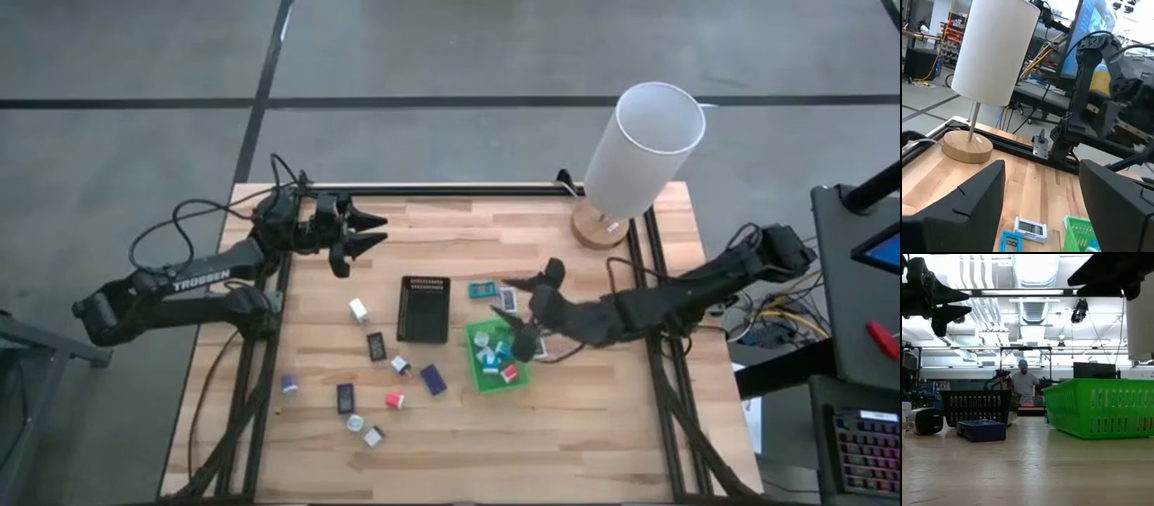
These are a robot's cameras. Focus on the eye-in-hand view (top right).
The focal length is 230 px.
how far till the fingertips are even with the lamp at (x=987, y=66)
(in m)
0.428
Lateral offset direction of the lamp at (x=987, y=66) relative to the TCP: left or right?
left
